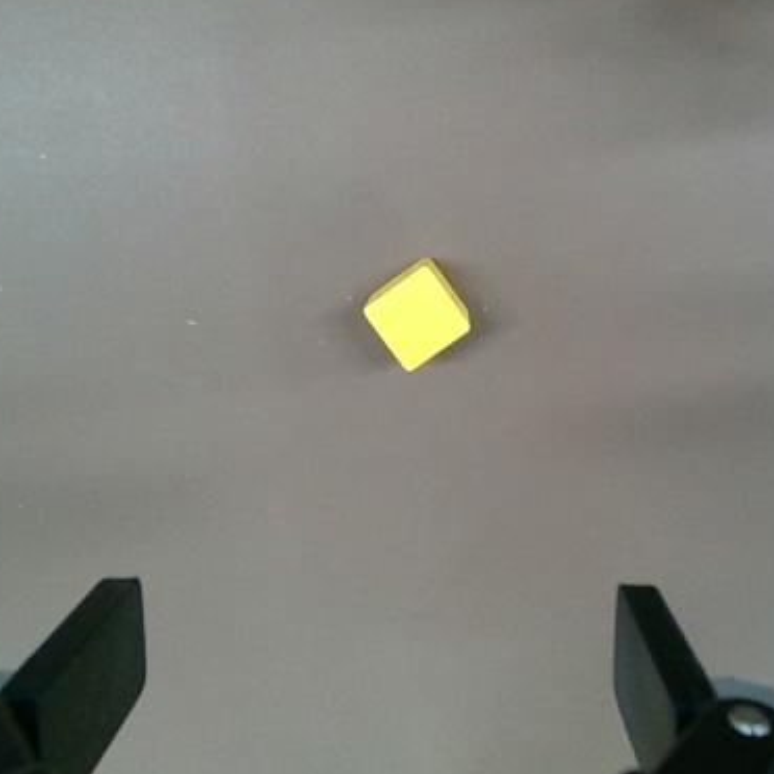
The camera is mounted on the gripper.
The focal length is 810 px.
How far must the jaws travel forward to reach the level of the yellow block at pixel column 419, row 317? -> Roughly 331 mm ahead of the tips.
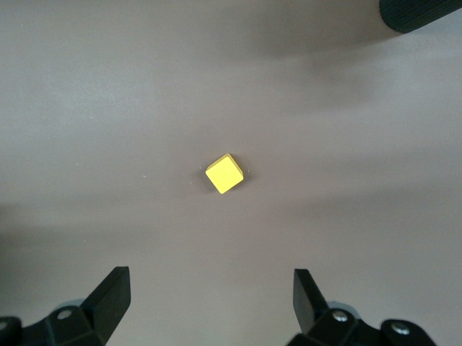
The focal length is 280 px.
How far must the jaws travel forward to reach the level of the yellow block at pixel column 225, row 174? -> Roughly 321 mm ahead of the tips.
